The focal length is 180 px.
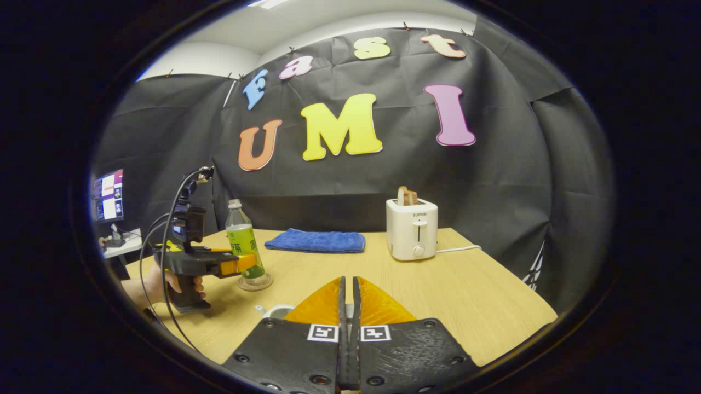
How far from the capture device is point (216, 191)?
1.04 m

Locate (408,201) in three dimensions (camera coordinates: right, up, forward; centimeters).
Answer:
(18.5, 4.3, 53.0)

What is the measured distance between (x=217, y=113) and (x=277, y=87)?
2.218 ft

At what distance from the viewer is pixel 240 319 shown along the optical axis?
22.8 cm

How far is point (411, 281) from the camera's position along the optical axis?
0.37m

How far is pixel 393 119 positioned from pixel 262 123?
2.486ft

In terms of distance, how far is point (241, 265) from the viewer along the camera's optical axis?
0.28 metres

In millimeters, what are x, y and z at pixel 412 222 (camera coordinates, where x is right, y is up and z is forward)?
(168, -26, 445)

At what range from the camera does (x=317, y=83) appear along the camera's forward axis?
70.1 cm

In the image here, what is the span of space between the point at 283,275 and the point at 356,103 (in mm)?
796

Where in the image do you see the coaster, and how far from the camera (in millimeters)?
(257, 287), 348 millimeters

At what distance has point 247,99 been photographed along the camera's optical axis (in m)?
0.91

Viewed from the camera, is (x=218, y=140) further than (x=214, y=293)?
Yes

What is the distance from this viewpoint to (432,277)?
36.5 cm

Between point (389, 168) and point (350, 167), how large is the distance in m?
0.16

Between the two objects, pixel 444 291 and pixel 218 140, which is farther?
pixel 218 140

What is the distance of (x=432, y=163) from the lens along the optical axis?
23.84 inches

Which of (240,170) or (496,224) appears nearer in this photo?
(496,224)
